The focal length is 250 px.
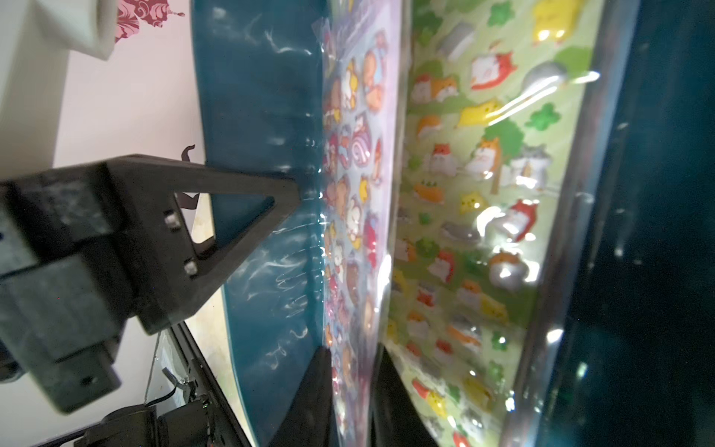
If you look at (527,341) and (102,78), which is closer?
(527,341)

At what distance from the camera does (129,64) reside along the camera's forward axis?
1.483 feet

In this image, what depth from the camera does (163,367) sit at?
55.5cm

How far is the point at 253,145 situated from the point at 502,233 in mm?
119

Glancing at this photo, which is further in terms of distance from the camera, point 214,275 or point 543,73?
point 214,275

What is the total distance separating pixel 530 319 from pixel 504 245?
0.075 ft

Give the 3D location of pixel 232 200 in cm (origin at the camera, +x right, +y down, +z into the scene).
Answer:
(-5.8, -0.8, 12.3)

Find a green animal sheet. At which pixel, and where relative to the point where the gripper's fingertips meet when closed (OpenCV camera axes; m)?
[483,174], offset (0.044, -0.064, -0.012)

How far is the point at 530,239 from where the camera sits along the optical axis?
0.251ft

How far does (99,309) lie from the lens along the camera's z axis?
76 mm

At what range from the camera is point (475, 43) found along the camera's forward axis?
0.255 feet

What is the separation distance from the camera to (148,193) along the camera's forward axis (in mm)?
94

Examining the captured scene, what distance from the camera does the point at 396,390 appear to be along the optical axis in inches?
2.76

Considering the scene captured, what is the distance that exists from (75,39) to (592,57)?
159 mm

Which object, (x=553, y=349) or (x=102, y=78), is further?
(x=102, y=78)

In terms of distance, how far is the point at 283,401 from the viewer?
16.0cm

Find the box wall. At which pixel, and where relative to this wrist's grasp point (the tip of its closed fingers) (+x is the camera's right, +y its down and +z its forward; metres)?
(263, 97), offset (-0.045, -0.108, 0.033)

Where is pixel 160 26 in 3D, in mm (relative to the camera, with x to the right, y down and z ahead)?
(-355, -334, 467)

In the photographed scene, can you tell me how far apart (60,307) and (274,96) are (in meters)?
0.111
